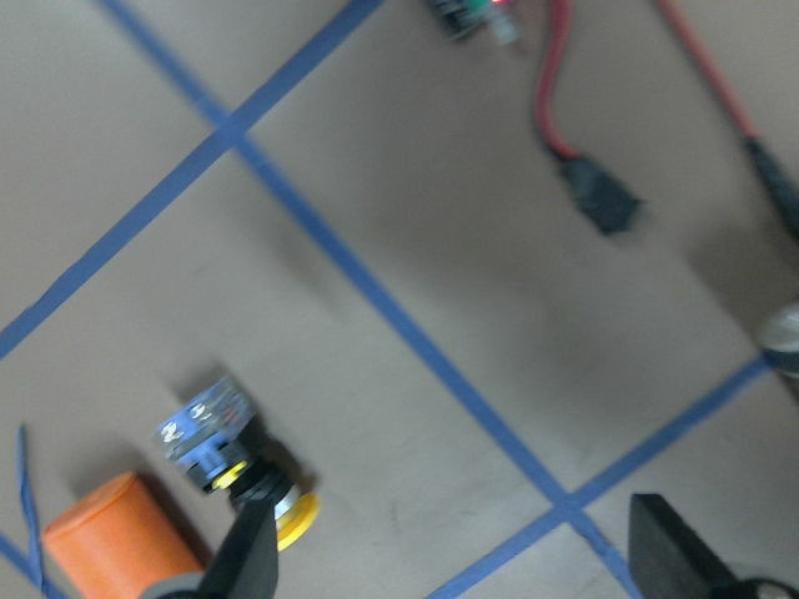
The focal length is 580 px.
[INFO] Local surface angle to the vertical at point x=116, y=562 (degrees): 71
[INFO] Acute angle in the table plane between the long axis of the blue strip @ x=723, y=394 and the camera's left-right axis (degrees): 41
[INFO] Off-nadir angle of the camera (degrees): 10
